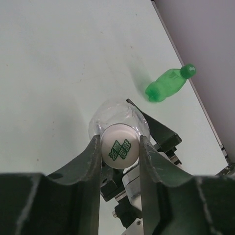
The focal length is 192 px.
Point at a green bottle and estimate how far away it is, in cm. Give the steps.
Position in the image: (167, 84)
Opposite edges: (163, 73), (178, 91)
Span in pixels = sqrt((178 - 163)^2 + (91 - 73)^2) = 23 px
True span: about 6.0 cm
Distance = focal length * true span / span in pixels = 192 * 6.0 / 23 = 50.1 cm
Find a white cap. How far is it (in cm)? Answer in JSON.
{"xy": [120, 151], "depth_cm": 14.1}
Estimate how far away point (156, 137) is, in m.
0.22
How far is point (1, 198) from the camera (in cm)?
3.2
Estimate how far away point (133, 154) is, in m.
0.14
